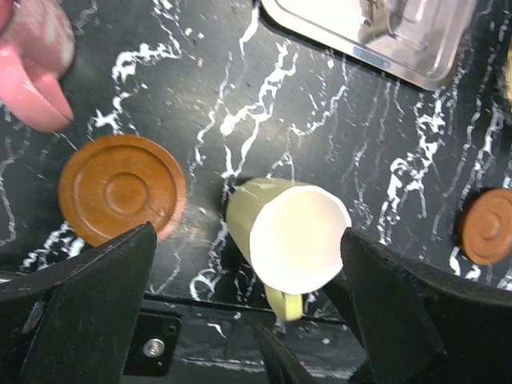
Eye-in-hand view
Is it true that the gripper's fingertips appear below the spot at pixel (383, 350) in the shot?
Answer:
Nope
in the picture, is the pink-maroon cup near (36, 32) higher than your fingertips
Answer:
Yep
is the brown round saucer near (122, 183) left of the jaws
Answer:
Yep
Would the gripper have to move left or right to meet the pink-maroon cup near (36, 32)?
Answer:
left
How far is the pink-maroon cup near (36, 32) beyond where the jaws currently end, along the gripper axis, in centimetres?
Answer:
10.5
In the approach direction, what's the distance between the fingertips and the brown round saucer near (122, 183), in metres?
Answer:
0.108
